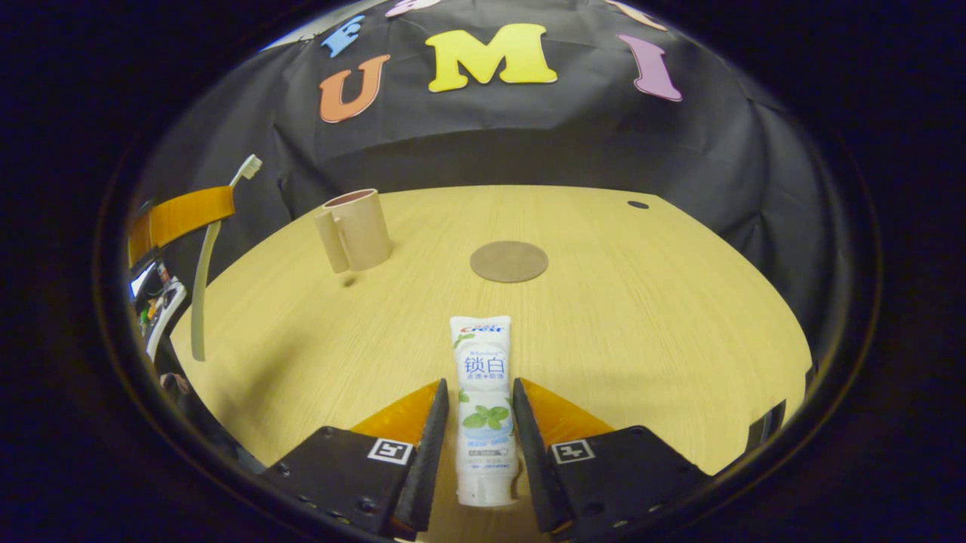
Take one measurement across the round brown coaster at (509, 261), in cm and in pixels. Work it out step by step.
True span ~ 9.6 cm
Edges: (470, 262), (548, 262)
Apparent span = 548 - 470 = 78 px
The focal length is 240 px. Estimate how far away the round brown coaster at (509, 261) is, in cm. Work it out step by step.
Depth = focal length * true span / apparent span = 240 * 9.6 / 78 = 29.5 cm
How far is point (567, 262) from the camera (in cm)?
29.2
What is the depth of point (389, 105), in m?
0.502
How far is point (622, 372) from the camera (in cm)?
15.3
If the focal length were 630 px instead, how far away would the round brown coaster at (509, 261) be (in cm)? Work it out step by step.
Depth = focal length * true span / apparent span = 630 * 9.6 / 78 = 77.5 cm
